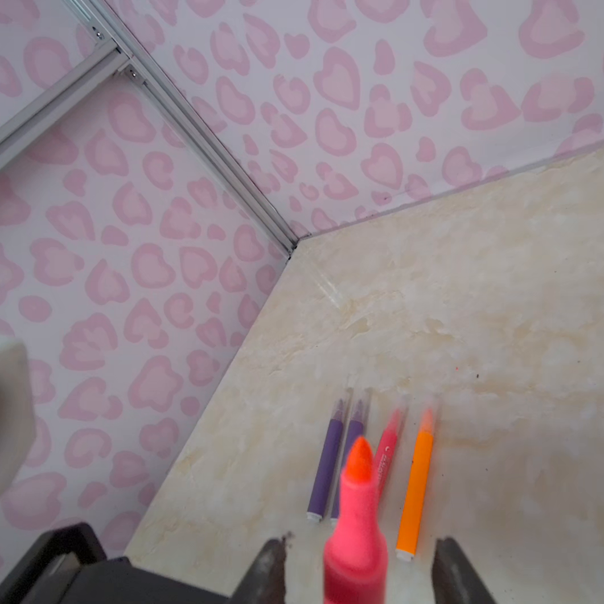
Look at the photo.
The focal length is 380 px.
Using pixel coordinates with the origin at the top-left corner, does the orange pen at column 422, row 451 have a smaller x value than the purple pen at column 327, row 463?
no
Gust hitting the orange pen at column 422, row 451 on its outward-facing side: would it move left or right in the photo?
left
